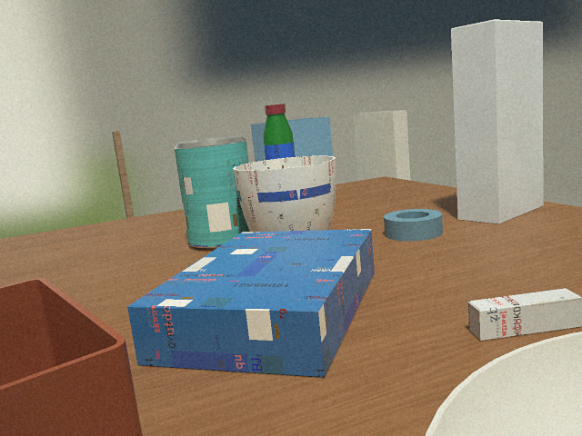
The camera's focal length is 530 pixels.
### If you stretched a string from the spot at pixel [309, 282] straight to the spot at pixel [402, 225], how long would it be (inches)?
8.7 inches

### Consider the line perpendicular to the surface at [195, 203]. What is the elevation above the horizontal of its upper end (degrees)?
0 deg

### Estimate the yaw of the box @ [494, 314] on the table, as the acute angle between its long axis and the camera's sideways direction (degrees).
5 deg

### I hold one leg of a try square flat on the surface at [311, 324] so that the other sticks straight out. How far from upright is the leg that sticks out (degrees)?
90 deg

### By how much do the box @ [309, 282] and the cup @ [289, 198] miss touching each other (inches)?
1.3 inches

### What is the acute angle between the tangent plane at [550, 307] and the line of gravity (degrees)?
0 deg

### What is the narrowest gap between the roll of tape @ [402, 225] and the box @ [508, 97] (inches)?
1.6 inches

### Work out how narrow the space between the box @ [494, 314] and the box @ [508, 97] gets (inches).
9.0 inches

